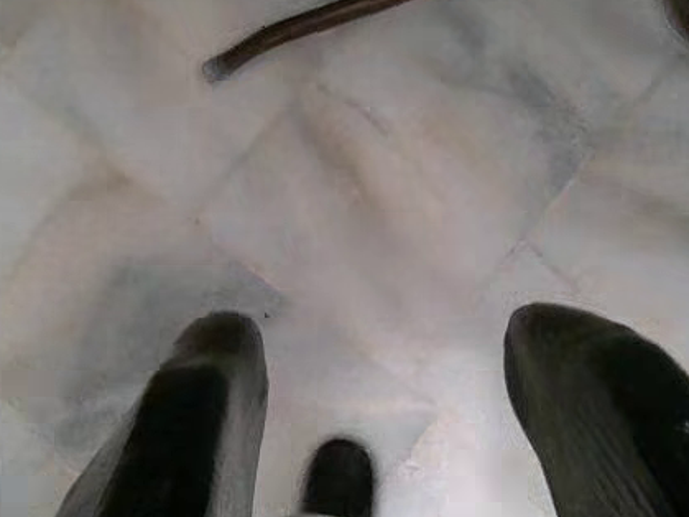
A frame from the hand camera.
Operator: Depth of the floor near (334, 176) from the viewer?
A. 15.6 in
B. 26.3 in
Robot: B
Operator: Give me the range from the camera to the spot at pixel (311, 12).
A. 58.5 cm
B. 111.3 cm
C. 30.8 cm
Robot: A
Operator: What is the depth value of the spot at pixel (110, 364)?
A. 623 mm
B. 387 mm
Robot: A
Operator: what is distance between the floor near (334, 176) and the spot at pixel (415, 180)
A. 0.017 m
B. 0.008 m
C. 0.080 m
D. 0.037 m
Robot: C
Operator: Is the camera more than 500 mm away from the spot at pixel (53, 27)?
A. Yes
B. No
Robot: A
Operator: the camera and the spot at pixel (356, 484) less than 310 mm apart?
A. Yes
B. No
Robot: B
